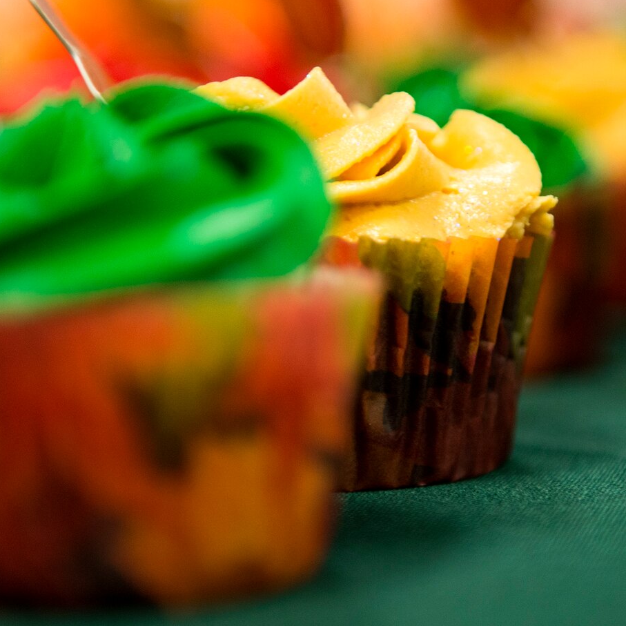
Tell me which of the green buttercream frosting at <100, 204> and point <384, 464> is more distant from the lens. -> Point <384, 464> lies farther out.
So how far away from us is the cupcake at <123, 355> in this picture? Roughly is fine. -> It's 275 mm away.
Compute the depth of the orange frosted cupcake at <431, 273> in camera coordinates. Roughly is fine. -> Approximately 351 mm.
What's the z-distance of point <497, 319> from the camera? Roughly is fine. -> Point <497, 319> sits about 366 mm away.
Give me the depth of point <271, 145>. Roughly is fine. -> Looks like 306 mm.
